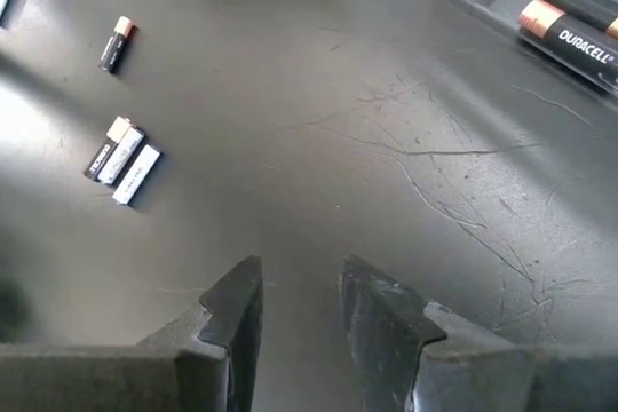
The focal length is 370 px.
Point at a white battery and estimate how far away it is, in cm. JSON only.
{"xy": [148, 158], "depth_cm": 23.8}
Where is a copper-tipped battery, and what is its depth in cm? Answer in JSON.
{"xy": [585, 49], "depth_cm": 13.6}
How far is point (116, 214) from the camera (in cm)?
25.1
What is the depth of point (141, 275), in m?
0.227
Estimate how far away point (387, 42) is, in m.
0.187
